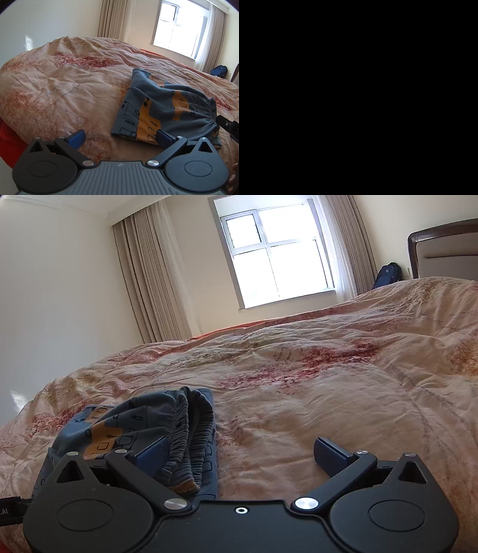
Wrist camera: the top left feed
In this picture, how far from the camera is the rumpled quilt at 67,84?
9 inches.
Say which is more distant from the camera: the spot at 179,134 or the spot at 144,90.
The spot at 144,90.
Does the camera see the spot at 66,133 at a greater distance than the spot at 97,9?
Nope.
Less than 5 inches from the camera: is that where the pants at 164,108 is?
Nope.
